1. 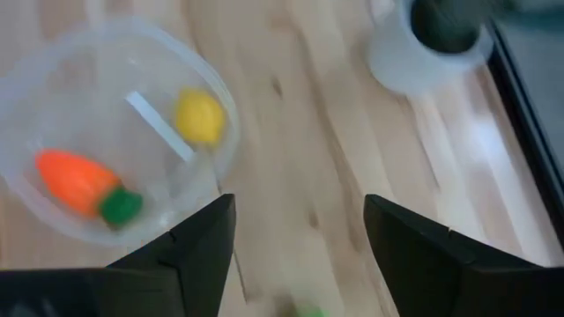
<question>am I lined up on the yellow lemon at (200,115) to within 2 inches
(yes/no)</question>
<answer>No.</answer>
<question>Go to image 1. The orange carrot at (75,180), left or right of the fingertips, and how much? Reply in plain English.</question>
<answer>For the orange carrot at (75,180): 6.7 inches left.</answer>
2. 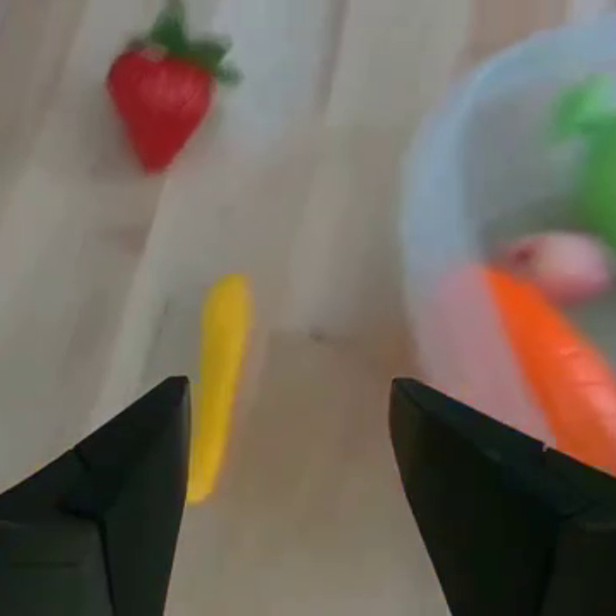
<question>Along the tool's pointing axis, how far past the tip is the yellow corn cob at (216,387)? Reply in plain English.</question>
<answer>Something like 1.8 inches.</answer>
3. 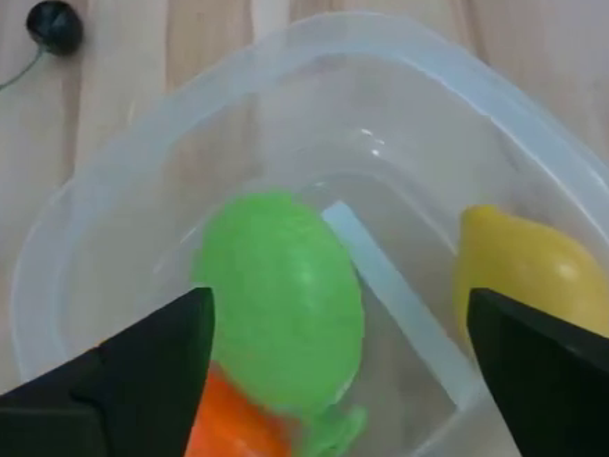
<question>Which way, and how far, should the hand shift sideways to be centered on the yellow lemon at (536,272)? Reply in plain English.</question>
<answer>It comes to 2.0 inches right.</answer>
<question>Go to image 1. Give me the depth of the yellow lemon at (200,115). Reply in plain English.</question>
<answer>That's 9.6 inches.</answer>
